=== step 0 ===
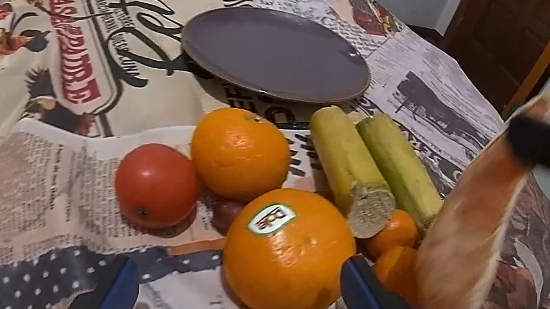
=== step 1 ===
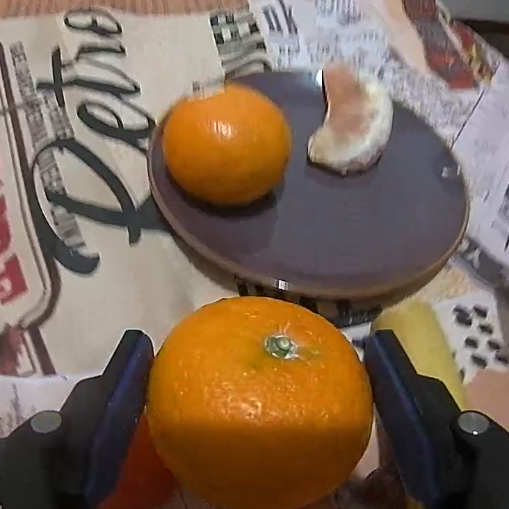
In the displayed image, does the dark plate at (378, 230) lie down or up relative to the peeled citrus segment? Down
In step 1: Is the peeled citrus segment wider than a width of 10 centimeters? No
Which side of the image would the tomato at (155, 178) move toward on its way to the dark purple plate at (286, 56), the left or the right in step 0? Right
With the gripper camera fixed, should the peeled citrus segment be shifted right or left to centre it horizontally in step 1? Left
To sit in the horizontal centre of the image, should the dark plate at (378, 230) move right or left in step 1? Left
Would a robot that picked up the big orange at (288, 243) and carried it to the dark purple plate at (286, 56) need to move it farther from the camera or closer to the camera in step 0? Farther
